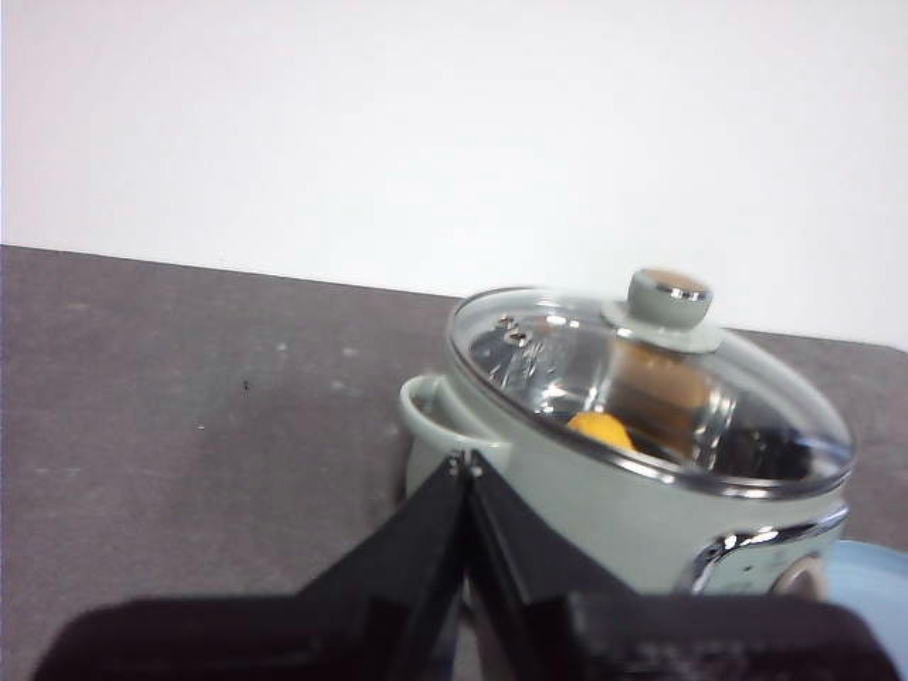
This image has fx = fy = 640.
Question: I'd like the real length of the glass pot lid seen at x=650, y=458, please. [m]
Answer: Roughly 0.245 metres at its longest.

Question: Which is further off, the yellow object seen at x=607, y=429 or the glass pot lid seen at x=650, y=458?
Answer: The yellow object is deeper.

